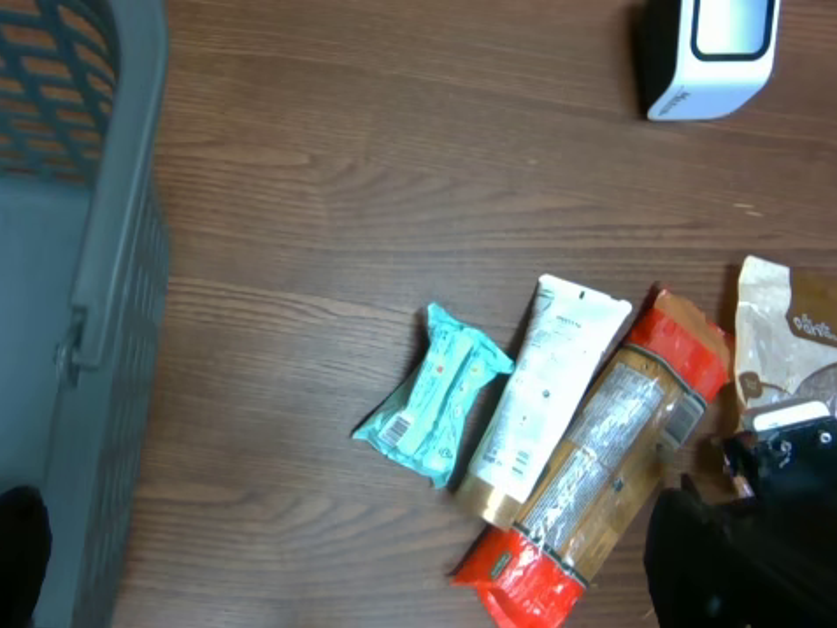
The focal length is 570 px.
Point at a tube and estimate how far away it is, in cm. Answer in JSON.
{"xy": [576, 318], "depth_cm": 46.5}
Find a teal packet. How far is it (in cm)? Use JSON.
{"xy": [413, 428], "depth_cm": 43.9}
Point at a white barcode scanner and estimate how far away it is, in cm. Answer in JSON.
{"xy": [706, 37], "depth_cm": 46.5}
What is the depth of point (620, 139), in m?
0.52
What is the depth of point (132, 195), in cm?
19.0
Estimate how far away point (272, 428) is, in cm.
45.9
